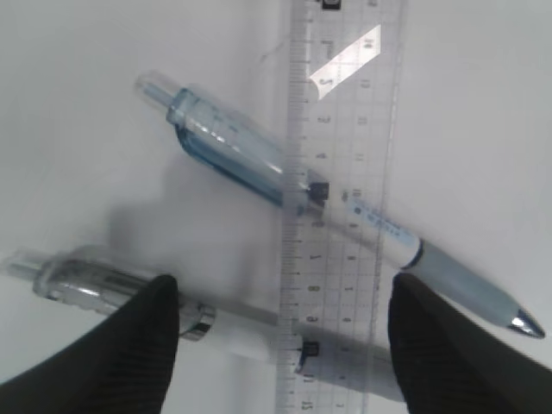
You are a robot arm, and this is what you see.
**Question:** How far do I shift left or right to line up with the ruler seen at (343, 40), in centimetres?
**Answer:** right by 1.6cm

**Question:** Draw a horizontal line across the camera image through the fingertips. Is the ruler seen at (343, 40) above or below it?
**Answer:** above

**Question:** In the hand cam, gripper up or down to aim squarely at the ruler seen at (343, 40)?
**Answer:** up

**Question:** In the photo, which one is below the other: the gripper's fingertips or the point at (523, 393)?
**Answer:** the point at (523, 393)

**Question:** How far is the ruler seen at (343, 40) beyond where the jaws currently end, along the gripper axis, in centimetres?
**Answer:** 2.2cm

